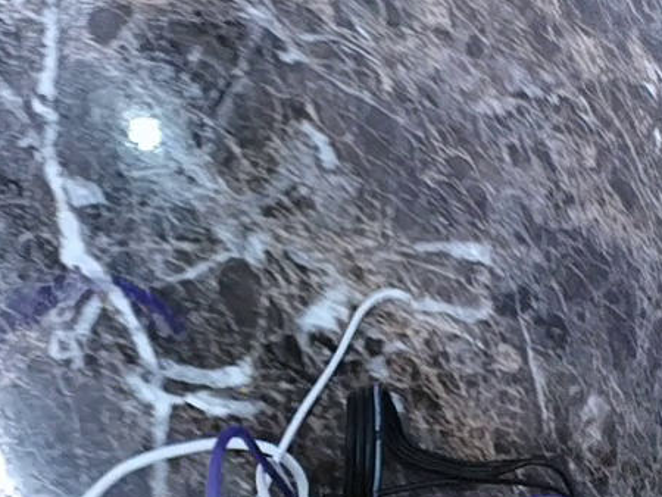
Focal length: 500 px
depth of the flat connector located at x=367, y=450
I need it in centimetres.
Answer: It's 11.9 centimetres away.
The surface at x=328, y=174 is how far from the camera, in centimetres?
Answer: The surface at x=328, y=174 sits about 13.9 centimetres away.
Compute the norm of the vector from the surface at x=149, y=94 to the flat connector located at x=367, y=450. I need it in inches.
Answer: Looks like 4.5 inches.
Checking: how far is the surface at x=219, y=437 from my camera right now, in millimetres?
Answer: I'd say 117 millimetres.
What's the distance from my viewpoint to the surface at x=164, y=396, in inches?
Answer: Its depth is about 4.7 inches.
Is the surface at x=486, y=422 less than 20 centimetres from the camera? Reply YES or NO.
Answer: YES
